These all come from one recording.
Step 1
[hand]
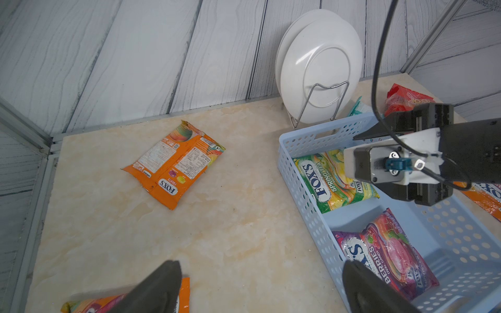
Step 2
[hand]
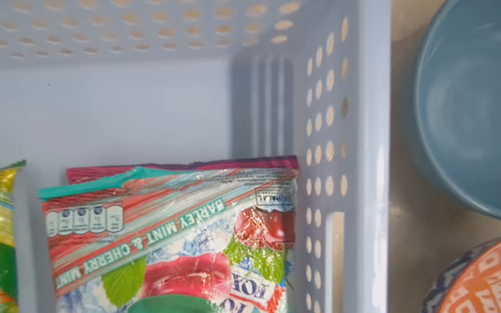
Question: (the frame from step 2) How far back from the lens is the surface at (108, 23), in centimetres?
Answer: ~17.1 cm

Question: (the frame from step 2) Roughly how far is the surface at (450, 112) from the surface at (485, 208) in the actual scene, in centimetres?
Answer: ~6.0 cm

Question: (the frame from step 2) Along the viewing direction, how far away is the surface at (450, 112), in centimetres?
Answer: ~23.4 cm

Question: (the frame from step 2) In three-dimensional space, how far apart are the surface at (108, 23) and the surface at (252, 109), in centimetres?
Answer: ~9.1 cm

